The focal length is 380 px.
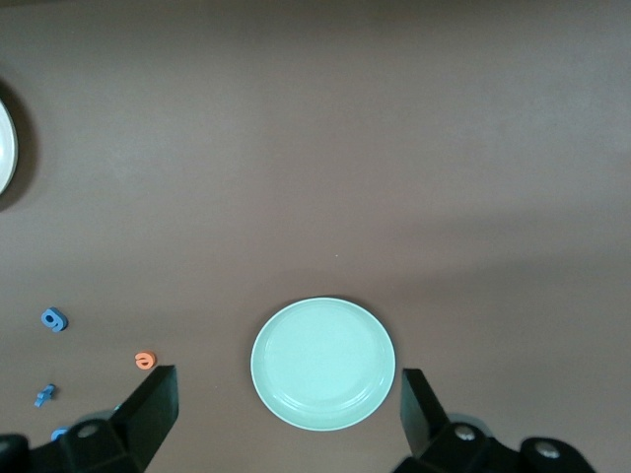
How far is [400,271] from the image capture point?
0.523 metres

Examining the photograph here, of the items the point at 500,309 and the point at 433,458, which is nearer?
the point at 433,458

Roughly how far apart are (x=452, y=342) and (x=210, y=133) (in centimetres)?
43.8

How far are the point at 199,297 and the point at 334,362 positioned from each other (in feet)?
0.696

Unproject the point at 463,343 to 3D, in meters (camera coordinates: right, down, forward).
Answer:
(0.207, 0.150, 0.540)

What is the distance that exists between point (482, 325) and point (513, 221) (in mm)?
151

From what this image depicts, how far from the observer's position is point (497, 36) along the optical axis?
473 millimetres

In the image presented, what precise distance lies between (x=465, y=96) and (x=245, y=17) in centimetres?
29.4

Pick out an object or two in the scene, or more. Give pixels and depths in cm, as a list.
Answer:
- green plate [323,363]: 54.5 cm

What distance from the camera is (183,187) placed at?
508 mm

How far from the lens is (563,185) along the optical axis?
501 mm

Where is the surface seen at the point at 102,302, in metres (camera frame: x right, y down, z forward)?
(-0.306, 0.091, 0.537)

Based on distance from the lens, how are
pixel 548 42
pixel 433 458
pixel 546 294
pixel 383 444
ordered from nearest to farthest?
pixel 433 458 → pixel 548 42 → pixel 546 294 → pixel 383 444

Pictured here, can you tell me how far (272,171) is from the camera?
503 mm

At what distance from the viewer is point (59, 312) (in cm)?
54.0

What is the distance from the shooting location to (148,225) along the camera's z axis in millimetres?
517

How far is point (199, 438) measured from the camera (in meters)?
0.572
